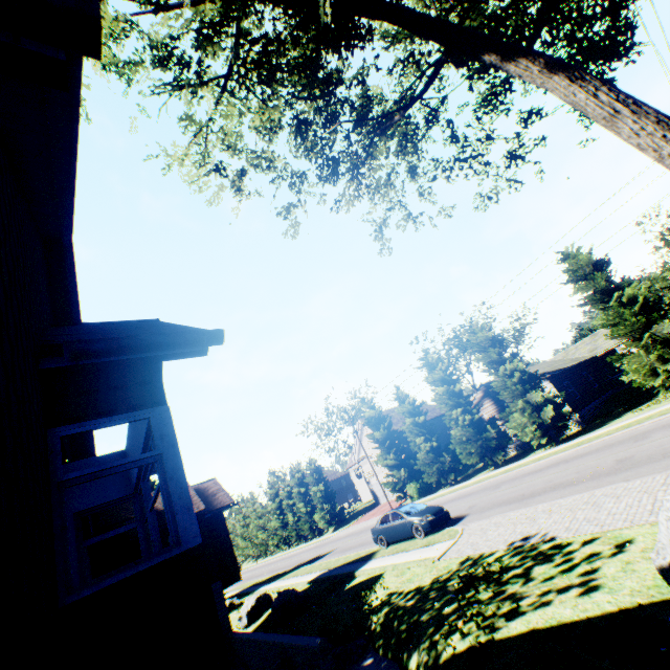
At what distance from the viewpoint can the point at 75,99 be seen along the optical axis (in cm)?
229

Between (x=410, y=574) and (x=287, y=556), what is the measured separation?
42206 millimetres

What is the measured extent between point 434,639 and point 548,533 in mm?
4623

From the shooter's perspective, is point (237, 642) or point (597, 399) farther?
point (597, 399)

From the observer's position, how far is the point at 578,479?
13.2 m

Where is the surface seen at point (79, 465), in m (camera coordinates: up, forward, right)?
(-2.54, 6.52, -4.98)

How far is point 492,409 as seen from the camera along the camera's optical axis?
31.6 metres

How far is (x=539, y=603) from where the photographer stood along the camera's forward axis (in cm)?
653

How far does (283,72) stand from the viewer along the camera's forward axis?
9914 mm

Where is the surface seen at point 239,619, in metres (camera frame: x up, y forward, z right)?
(-17.14, 20.20, -5.78)

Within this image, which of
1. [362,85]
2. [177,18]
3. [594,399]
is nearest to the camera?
[177,18]

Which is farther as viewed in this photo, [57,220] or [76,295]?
[76,295]

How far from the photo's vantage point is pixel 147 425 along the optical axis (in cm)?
436

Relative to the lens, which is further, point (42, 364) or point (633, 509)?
point (633, 509)

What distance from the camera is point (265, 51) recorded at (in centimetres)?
944

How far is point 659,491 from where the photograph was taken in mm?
8492

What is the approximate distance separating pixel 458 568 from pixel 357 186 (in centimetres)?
1480

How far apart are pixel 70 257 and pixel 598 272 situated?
2568 centimetres

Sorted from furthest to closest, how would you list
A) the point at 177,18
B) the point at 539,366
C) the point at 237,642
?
the point at 539,366, the point at 237,642, the point at 177,18

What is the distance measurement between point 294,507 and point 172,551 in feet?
185

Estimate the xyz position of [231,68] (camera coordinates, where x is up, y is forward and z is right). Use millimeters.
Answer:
(8761, 11016, -3391)

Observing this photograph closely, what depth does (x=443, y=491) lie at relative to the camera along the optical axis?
1178 inches

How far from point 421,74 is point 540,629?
50.9ft
